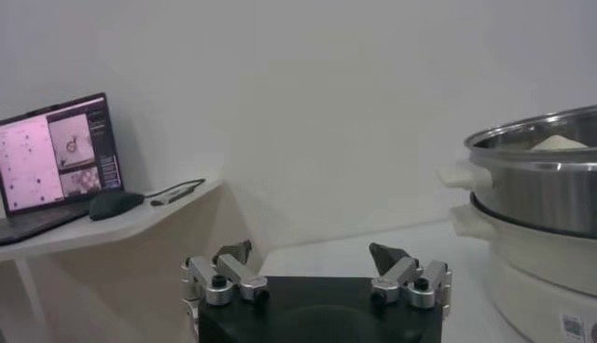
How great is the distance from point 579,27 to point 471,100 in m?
0.22

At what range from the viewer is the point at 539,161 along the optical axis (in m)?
0.27

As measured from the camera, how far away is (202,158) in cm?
76.5

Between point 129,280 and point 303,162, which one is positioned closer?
point 303,162

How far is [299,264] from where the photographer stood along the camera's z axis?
0.66 m

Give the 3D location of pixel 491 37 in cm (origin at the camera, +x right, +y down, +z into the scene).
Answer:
(39.1, -27.7, 62.2)

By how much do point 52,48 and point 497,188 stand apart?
101.2cm

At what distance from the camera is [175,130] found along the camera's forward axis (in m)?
0.76

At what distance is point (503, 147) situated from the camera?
42.0 centimetres

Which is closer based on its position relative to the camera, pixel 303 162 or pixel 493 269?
pixel 493 269

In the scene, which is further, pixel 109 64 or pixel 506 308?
pixel 109 64

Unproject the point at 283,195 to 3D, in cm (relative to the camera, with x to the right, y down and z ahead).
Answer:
(-4.1, 5.4, 74.9)

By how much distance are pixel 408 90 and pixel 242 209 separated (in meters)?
0.48

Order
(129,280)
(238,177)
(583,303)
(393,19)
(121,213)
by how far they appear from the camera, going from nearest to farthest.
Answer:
1. (583,303)
2. (121,213)
3. (393,19)
4. (238,177)
5. (129,280)

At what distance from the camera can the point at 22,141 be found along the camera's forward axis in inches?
30.26

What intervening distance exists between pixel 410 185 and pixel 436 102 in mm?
187

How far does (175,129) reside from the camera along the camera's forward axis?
762 mm

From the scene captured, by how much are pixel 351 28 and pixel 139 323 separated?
3.190ft

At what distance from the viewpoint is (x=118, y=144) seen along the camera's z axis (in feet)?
2.60

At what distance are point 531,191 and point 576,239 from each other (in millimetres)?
50

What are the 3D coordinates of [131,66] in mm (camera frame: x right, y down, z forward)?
(-415, -262, 752)

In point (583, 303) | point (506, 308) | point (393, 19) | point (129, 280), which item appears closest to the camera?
point (583, 303)

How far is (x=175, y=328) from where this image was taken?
2.850 ft
